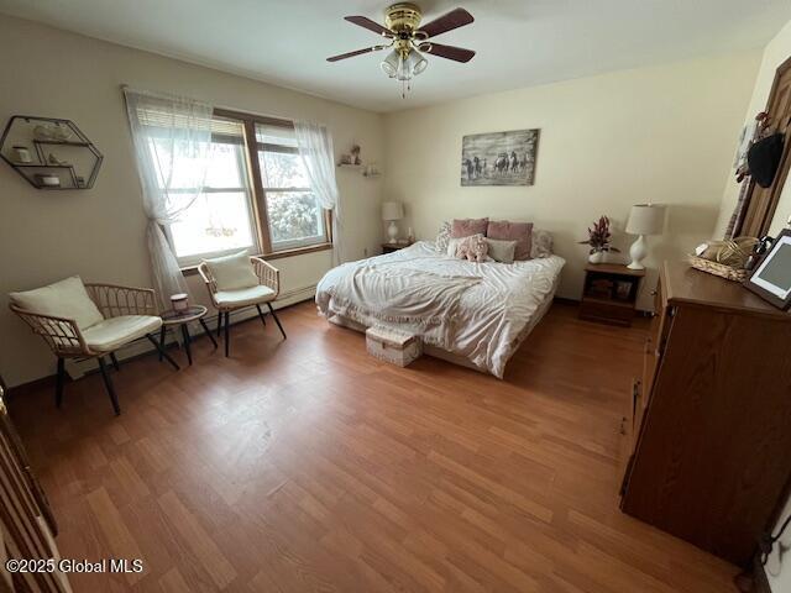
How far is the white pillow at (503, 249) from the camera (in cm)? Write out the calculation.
Opposite edges: (487, 250), (515, 250)
True size ≈ 31.0 cm
Size in pixels = 515 - 487 = 28 px
Focal length ≈ 310 px
Depth = focal length * true size / size in pixels = 310 * 31.0 / 28 = 343.2 cm
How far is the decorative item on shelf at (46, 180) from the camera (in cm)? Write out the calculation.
Opposite edges: (36, 179), (60, 180)
True size ≈ 16.1 cm
Size in pixels = sqrt((60 - 36)^2 + (180 - 179)^2) = 24 px
Depth = focal length * true size / size in pixels = 310 * 16.1 / 24 = 208.0 cm
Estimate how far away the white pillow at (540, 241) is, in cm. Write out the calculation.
Opposite edges: (535, 227), (535, 258)
True size ≈ 35.9 cm
Size in pixels = 258 - 227 = 31 px
Depth = focal length * true size / size in pixels = 310 * 35.9 / 31 = 359.0 cm
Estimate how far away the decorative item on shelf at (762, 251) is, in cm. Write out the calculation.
Opposite edges: (771, 236), (746, 271)
True size ≈ 17.4 cm
Size in pixels = sqrt((771 - 746)^2 + (271 - 236)^2) = 43 px
Depth = focal length * true size / size in pixels = 310 * 17.4 / 43 = 125.4 cm
